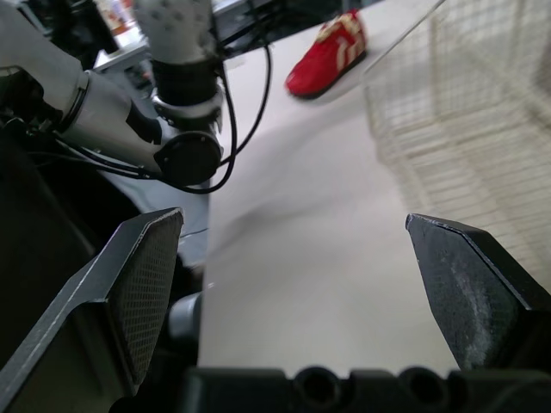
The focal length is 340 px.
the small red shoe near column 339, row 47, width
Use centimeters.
~6.4 centimeters
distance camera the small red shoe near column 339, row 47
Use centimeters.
~49.7 centimeters
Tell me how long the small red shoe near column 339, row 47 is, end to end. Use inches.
~6.3 inches
